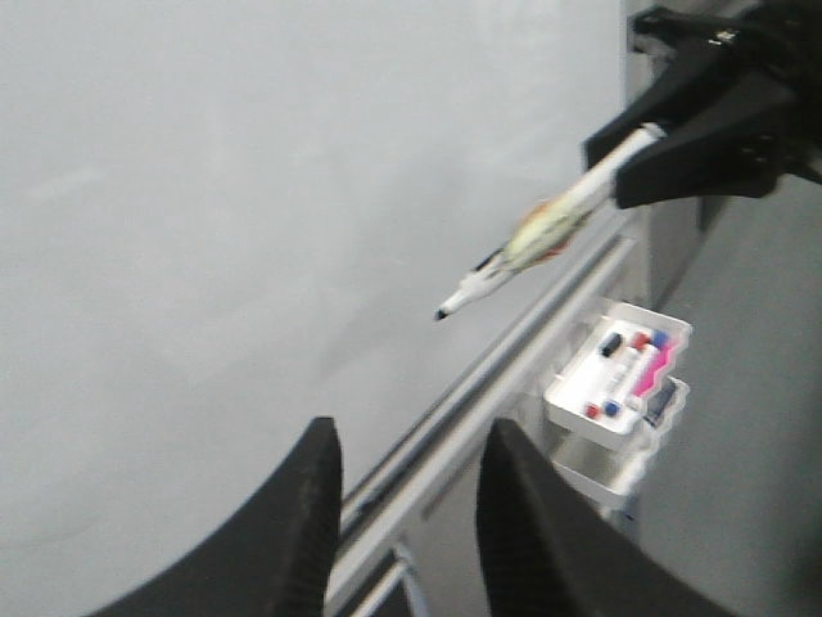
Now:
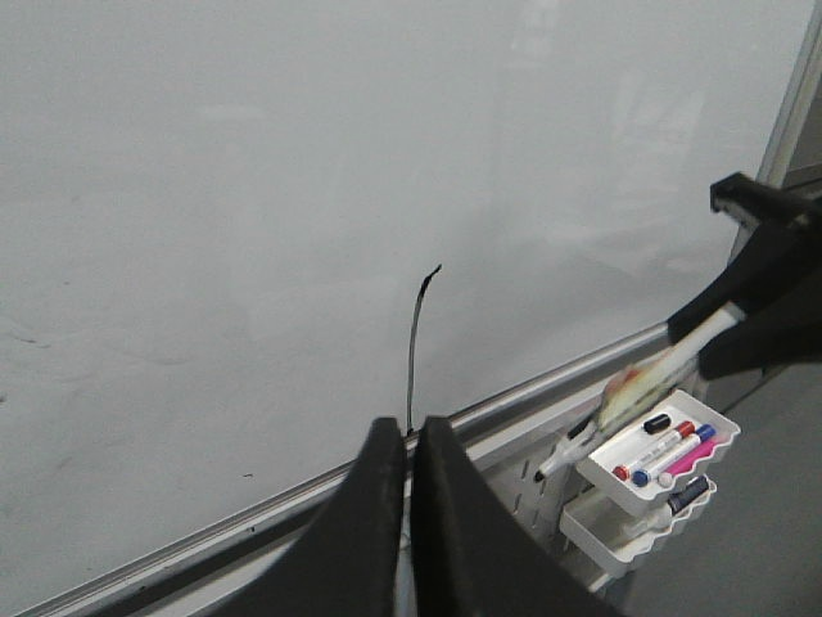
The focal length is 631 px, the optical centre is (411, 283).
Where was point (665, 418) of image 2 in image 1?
[617, 336]
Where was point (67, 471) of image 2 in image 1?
out of view
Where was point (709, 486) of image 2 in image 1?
[677, 385]
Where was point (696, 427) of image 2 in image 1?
[648, 335]
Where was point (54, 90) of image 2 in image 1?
out of view
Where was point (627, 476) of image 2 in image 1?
[598, 412]
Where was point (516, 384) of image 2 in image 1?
[461, 381]
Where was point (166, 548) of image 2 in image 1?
out of view
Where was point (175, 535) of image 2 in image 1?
out of view
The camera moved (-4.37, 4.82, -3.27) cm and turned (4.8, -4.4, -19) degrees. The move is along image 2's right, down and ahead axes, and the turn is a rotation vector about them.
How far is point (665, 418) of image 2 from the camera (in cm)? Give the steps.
Same point in image 1: (617, 336)
Lens distortion: small
Without the rotation = (617, 336) rotated by (-4.8, 4.4, 19) degrees = (636, 467)
Parallax in y = 467 − 418 = 49 px
Pixels from centre = 467 − 283 = 184 px
Depth = (focal length × move down − pixels from centre × move ahead) / parallax = (631 × 4.82 − 184 × (-3.27)) / 49 = (3041.42 − (-601.68)) / 49 = 3643.1 / 49 = 74.3 cm
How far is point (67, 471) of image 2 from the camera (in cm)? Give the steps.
Same point in image 1: out of view, so can't triangulate
Estimated depth ≈ 28.5 cm
